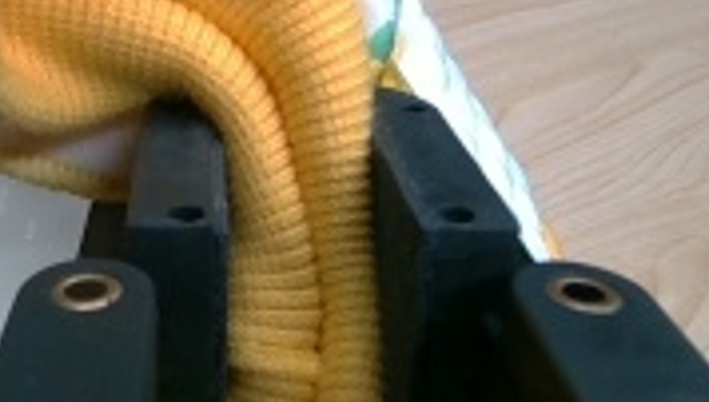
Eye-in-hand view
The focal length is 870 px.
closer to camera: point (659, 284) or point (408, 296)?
Point (408, 296), I think.
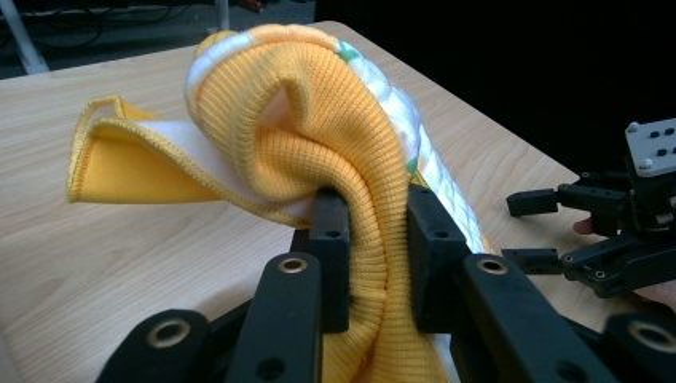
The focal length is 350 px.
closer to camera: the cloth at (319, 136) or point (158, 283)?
The cloth at (319, 136), I think.
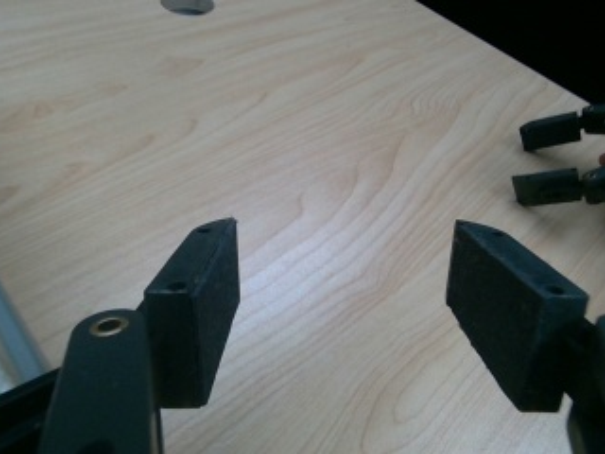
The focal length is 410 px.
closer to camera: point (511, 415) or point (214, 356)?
Point (214, 356), I think.
